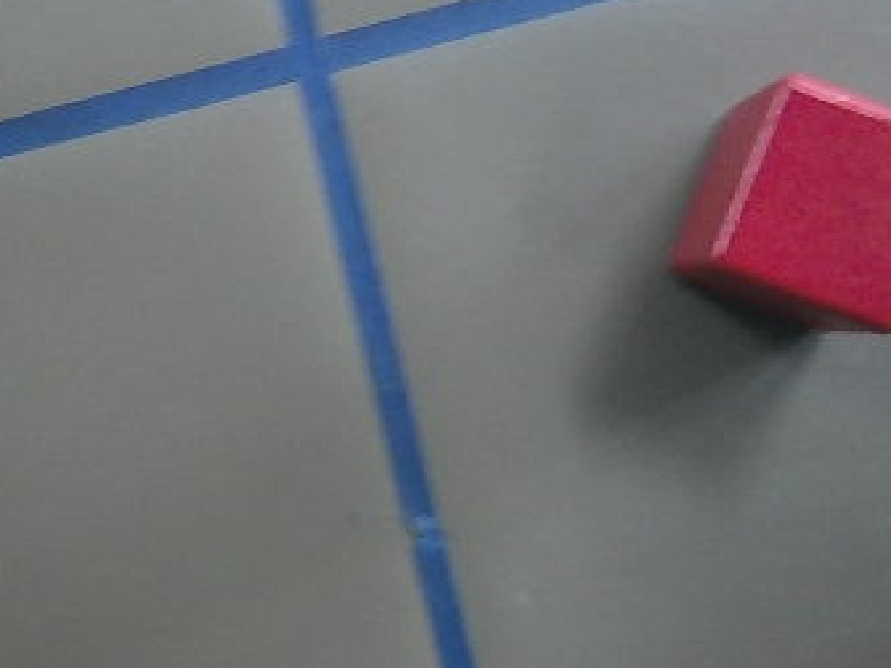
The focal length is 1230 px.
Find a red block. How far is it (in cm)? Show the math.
Location: (820, 208)
Edge pixels: (780, 312), (862, 99)
Apparent span = sqrt((862 - 780)**2 + (312 - 99)**2) = 228 px
Real span ~ 5.3 cm
Depth = focal length * real span / apparent span = 1230 * 5.3 / 228 = 28.6 cm
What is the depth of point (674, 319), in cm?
34.0
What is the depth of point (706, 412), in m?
0.341
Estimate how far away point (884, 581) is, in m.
0.343
